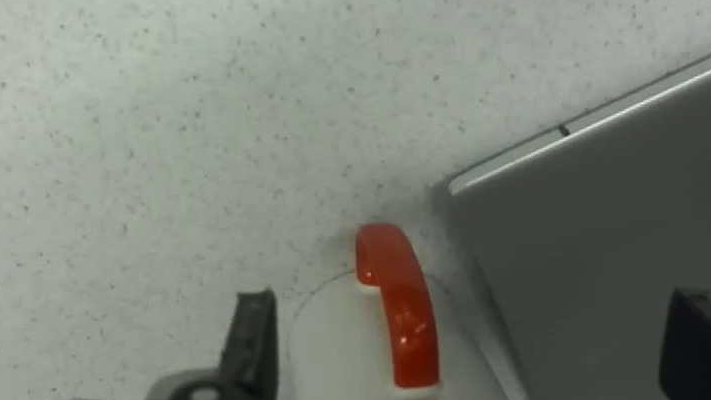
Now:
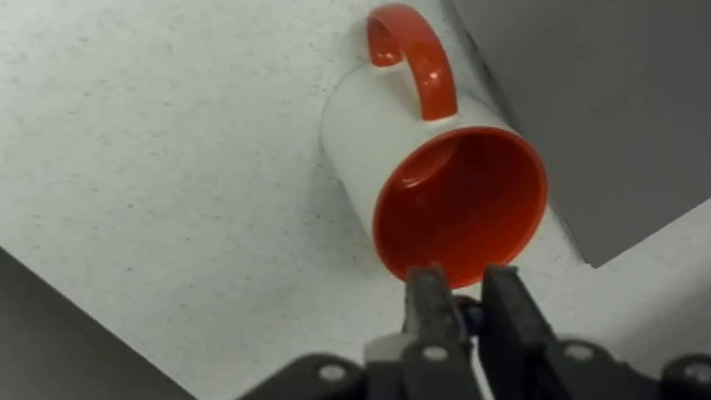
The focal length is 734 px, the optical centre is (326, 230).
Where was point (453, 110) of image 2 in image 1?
[433, 379]
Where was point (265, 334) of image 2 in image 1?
out of view
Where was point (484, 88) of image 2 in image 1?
[488, 317]
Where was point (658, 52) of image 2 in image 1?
hidden
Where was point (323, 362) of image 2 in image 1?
on the gripper
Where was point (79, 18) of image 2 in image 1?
[24, 185]
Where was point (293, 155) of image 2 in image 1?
hidden
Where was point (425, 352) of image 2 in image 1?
on the gripper
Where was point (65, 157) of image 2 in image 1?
out of view
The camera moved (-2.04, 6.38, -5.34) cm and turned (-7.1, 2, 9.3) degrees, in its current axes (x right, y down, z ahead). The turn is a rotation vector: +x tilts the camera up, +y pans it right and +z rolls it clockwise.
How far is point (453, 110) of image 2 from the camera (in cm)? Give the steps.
Same point in image 1: (433, 379)
Lens distortion: small
Without the rotation = (433, 379) rotated by (7.1, -2, -9.3) degrees = (420, 269)
Parallax in y = 269 - 110 = 159 px
Pixels from centre = 269 - 230 = 39 px
Depth = (focal length * move down - pixels from centre * move ahead) / parallax = (734 * 6.38 - 39 * (-5.34)) / 159 = (4682.92 - (-208.26)) / 159 = 4891.18 / 159 = 30.8 cm
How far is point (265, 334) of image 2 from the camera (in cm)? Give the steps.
Same point in image 1: out of view, so can't triangulate
Depth ≈ 46.2 cm
